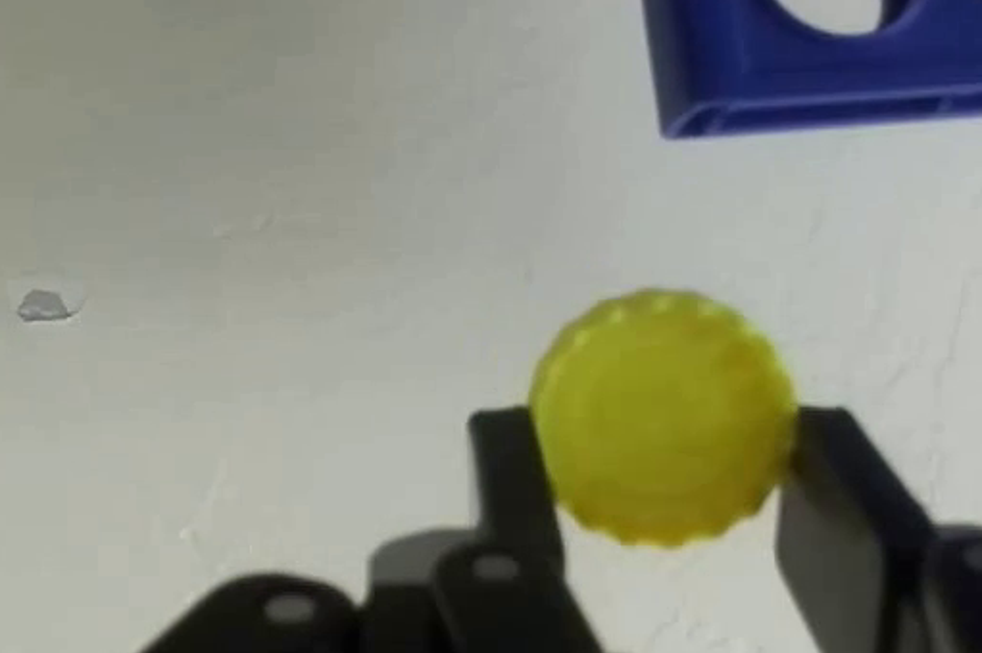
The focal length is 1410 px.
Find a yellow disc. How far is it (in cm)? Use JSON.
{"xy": [665, 404], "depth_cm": 16.2}
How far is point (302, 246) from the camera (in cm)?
39.8
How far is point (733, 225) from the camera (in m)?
0.43
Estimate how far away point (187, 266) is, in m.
0.39
